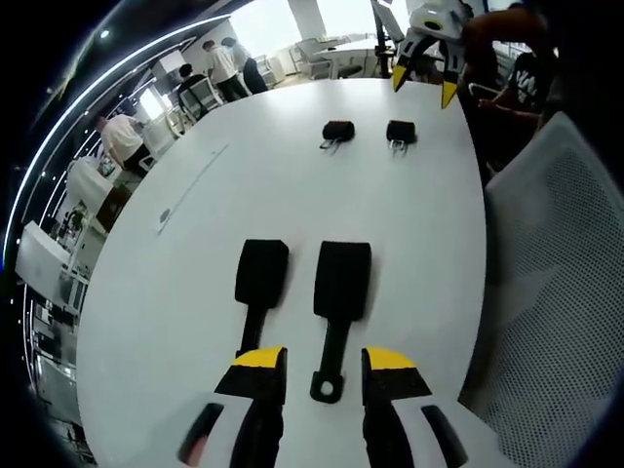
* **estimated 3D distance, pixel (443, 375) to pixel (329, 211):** 9 in
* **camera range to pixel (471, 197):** 9 in
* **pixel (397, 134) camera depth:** 11 in
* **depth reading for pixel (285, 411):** 6 in
